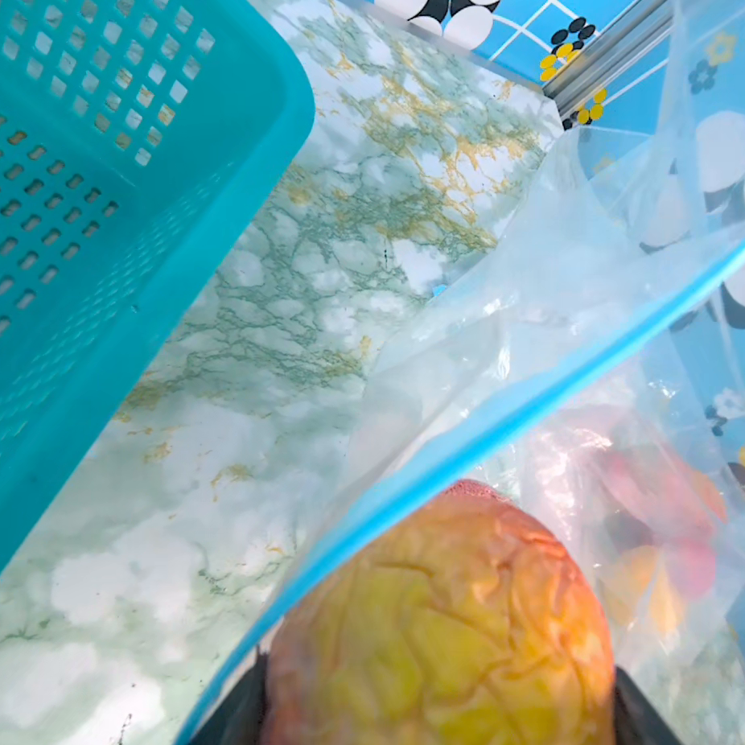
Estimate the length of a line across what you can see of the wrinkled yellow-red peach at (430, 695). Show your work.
Physical span ≈ 5.2 cm
Edges: (267, 695), (612, 695)
Apparent span = 612 − 267 = 345 px
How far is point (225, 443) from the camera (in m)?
0.282
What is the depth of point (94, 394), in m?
0.154
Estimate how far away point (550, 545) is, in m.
0.090
